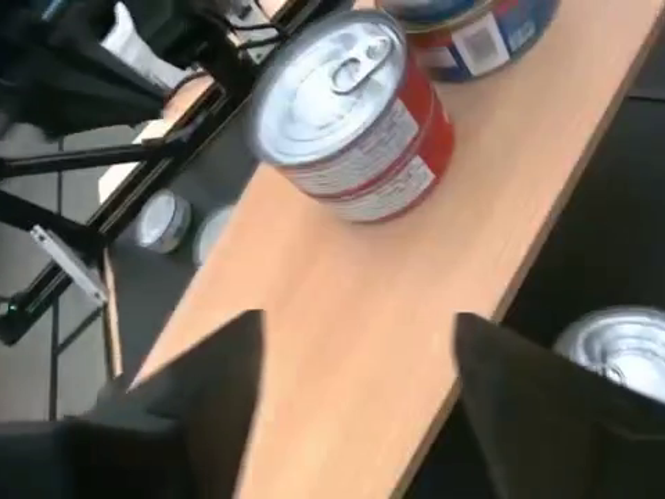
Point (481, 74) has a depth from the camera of 22.9 centimeters.
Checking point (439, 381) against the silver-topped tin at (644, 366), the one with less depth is point (439, 381).
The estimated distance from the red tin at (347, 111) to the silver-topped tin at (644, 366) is 21.9 centimeters.
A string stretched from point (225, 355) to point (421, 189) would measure 16.1 centimeters.
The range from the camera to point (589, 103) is 19.5 centimeters.
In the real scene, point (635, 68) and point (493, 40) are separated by 6.0 centimeters, point to point.
